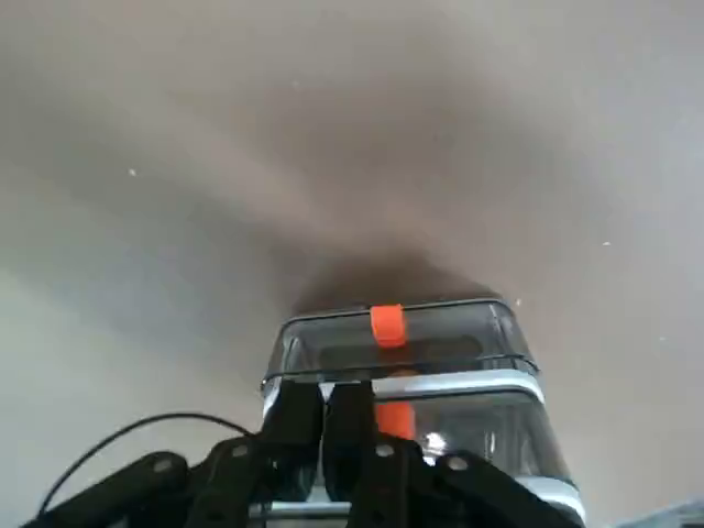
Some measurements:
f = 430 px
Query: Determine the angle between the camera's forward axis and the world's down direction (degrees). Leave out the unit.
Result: 35
